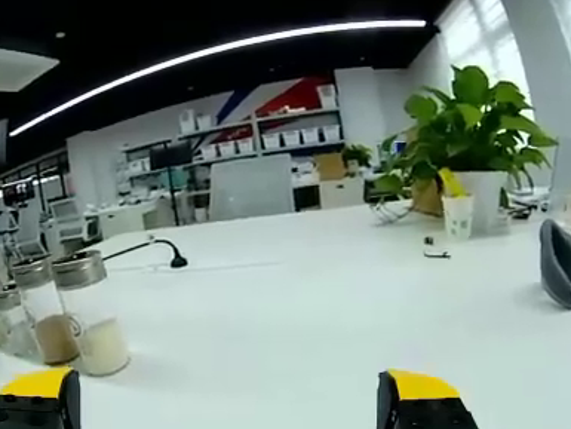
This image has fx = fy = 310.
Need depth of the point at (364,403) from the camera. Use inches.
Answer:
7.9
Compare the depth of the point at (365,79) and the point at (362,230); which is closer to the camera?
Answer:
point at (362,230)
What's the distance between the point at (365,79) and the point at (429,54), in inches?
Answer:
53.0
